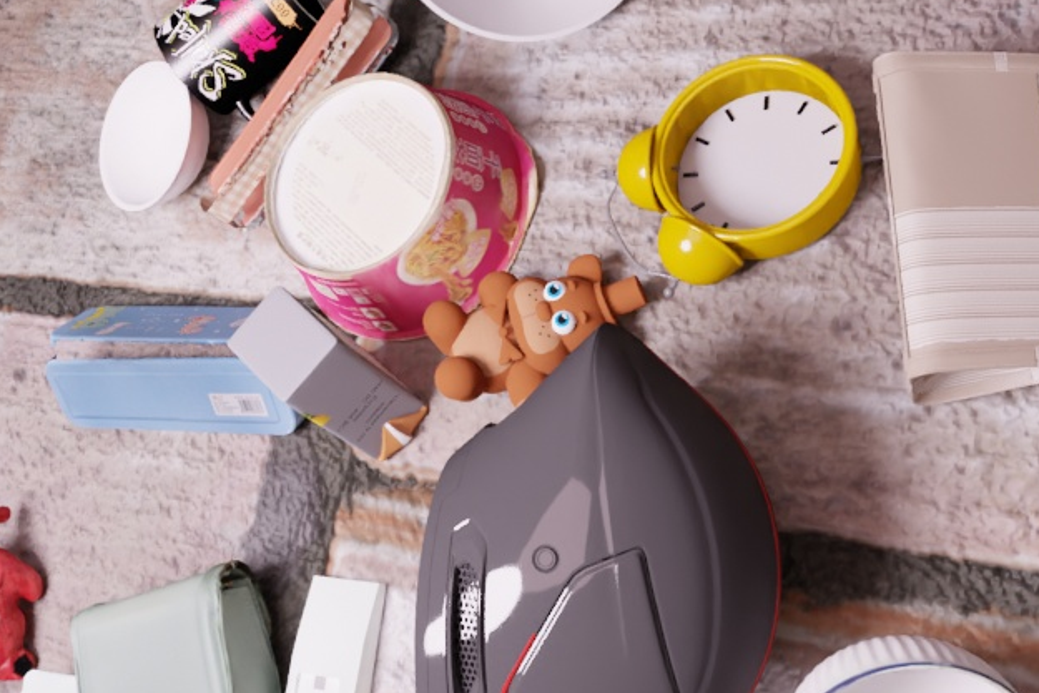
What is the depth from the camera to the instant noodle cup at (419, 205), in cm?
98.5
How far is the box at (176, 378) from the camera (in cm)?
106.7
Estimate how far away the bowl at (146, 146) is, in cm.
112.0
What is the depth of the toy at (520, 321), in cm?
90.8
